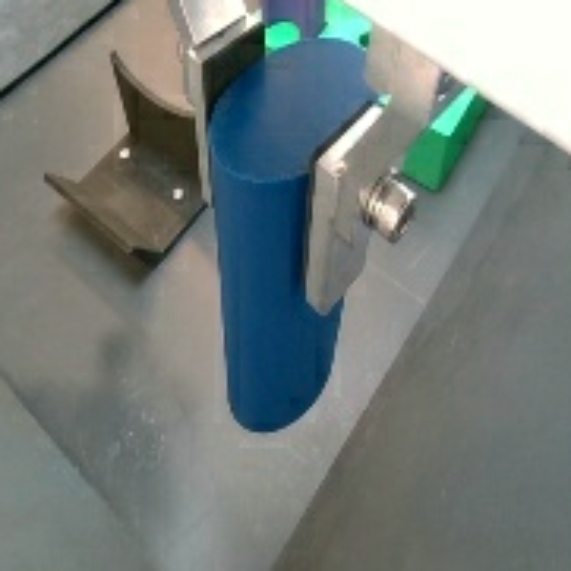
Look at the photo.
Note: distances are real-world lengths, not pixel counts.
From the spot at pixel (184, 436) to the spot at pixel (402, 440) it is 0.158 m.
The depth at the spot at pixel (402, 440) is 0.305 m.
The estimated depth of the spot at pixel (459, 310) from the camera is 0.361 m.
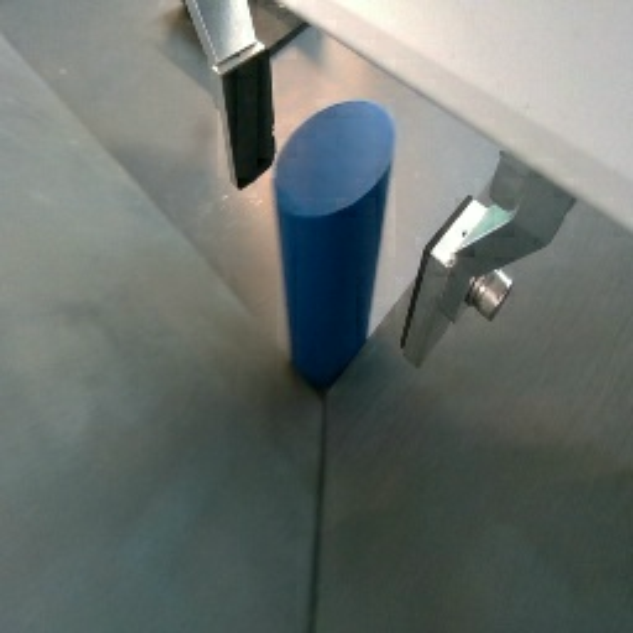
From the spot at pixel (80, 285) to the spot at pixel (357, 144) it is 0.118 m.
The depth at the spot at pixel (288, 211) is 0.128 m.
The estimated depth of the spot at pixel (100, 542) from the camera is 0.094 m.
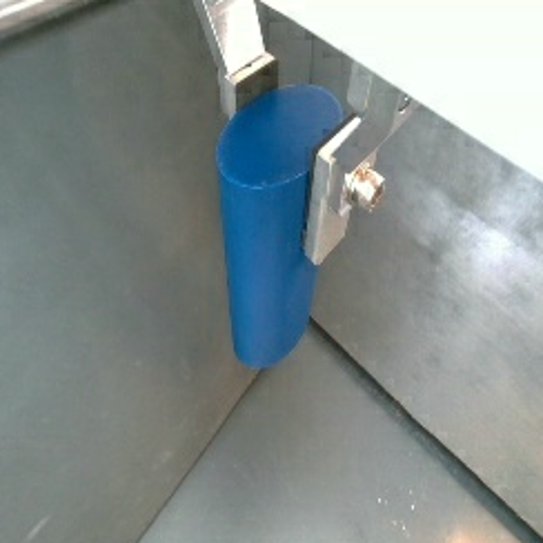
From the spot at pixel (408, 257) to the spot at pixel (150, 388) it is 0.201 m.
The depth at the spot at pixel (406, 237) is 0.273 m.
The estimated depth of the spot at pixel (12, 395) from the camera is 0.172 m.
